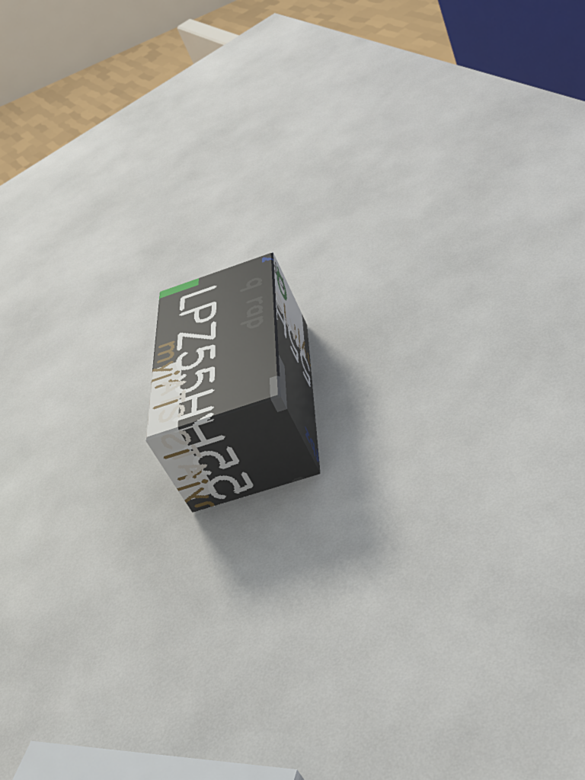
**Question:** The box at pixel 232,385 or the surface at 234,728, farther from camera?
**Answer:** box at pixel 232,385

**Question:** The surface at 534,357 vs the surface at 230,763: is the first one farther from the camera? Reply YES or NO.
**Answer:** YES

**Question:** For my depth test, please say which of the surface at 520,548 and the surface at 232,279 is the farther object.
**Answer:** surface at 232,279

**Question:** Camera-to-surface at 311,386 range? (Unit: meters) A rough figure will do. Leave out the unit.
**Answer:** 0.41

